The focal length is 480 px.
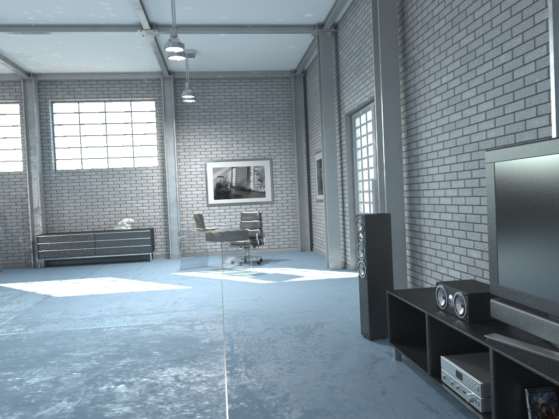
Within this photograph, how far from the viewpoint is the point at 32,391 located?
3.23m

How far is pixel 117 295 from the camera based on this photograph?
651 centimetres

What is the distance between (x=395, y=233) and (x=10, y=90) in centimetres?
896

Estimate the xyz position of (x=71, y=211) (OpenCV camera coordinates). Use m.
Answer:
(-4.44, 0.04, 10.35)

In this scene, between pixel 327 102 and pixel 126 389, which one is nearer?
pixel 126 389

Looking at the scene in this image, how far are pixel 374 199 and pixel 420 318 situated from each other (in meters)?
3.13

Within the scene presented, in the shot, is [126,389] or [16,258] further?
[16,258]

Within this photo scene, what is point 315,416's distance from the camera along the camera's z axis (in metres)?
2.68

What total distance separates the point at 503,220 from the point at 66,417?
2.63 metres

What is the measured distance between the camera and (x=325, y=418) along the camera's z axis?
2645 millimetres

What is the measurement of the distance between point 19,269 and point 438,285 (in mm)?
9299

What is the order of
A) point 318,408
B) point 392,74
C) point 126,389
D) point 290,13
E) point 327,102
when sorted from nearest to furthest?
point 318,408, point 126,389, point 392,74, point 290,13, point 327,102

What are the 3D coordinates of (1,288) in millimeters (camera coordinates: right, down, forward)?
(-4296, 1227, 7478)

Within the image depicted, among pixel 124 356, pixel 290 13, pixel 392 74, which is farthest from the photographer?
pixel 290 13

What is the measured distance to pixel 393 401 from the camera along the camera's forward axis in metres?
2.82

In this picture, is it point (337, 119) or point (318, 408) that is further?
point (337, 119)

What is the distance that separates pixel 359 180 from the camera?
7.42 metres

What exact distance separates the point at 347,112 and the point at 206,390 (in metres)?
5.35

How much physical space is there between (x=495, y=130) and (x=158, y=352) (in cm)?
314

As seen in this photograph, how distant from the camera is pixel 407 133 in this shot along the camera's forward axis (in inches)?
204

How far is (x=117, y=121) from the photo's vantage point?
10620mm

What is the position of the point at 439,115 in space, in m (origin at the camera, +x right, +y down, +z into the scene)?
(1.47, -0.86, 4.43)

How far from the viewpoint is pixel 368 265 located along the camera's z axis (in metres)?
3.98
